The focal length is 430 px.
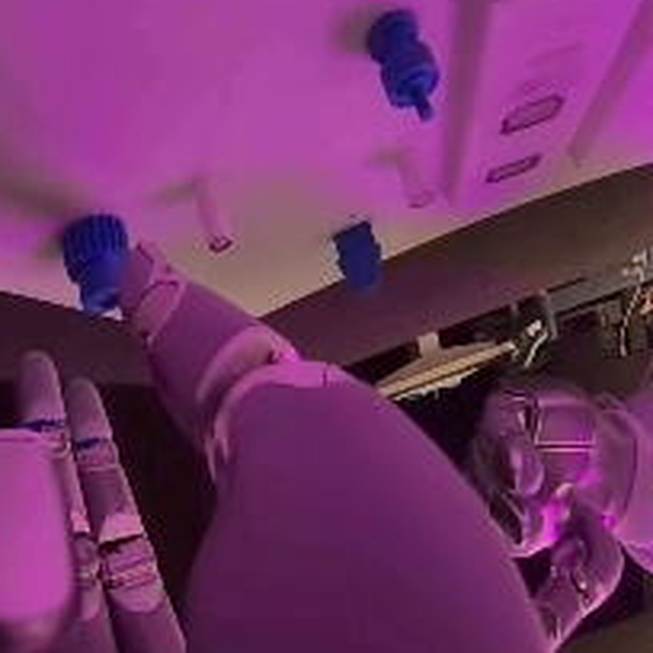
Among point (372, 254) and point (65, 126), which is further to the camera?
point (372, 254)

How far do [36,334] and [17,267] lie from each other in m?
0.076

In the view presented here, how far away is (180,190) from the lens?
0.132 m

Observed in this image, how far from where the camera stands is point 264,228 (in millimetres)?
180

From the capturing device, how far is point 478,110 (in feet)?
0.450

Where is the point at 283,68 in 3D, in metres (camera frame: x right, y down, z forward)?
(-0.008, -0.053, 0.106)

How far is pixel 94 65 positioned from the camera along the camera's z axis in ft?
0.257

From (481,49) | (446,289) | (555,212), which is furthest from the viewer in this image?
(446,289)

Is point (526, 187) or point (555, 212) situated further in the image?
point (555, 212)

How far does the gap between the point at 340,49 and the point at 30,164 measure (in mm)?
81

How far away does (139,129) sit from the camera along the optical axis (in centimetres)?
10.1

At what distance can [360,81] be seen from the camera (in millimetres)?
121

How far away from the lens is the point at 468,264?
0.351 meters

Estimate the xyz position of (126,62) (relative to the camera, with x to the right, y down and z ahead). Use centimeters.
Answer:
(-3.9, -4.8, 8.2)

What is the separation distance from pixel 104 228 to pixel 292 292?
153 mm

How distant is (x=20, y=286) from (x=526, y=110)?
0.183 meters

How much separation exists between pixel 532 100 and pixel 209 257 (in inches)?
5.24

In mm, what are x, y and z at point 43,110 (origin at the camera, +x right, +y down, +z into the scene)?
(-58, -42, 79)

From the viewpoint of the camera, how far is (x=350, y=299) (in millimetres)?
335

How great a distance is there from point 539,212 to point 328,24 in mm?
235

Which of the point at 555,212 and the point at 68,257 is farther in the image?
the point at 555,212

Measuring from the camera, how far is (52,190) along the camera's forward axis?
10.1cm

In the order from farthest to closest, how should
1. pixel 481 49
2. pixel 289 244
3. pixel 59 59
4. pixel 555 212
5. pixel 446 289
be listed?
pixel 446 289
pixel 555 212
pixel 289 244
pixel 481 49
pixel 59 59
